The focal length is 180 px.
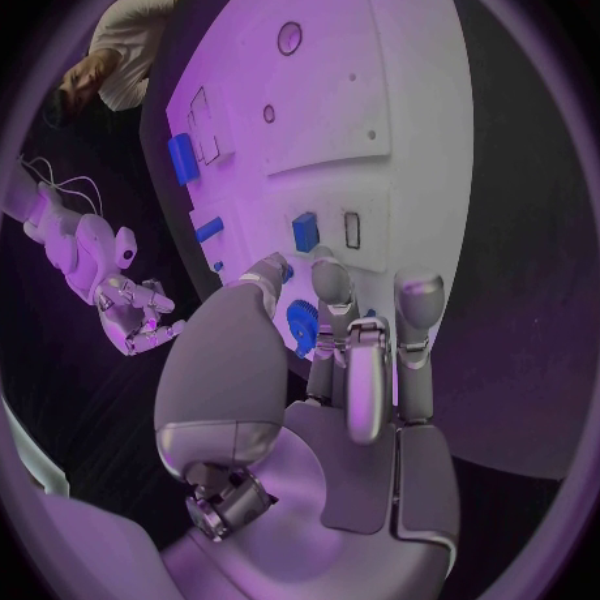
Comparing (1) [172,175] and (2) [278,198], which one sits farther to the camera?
(1) [172,175]

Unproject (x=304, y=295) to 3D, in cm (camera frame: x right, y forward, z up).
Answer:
(0.5, 20.2, 0.4)

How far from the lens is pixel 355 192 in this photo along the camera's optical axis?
10.6cm

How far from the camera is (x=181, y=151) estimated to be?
0.587 ft

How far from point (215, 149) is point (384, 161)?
0.518 feet

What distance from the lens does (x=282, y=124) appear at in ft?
0.353

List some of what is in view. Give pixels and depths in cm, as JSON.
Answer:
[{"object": "block", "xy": [303, 228], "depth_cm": 12.6}, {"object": "gear", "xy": [298, 322], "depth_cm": 21.0}]

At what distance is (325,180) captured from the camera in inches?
4.71

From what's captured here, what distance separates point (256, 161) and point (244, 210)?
0.184 feet

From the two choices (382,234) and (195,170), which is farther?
(195,170)

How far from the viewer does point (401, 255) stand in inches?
4.46

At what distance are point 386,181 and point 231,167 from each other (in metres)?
0.166

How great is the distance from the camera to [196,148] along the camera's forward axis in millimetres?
172

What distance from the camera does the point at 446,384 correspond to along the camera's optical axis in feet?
0.451

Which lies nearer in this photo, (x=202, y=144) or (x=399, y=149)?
(x=399, y=149)

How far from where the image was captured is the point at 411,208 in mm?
93

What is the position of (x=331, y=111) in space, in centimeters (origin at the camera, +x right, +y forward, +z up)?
(2.0, 8.5, 9.5)

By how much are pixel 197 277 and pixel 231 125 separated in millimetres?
435
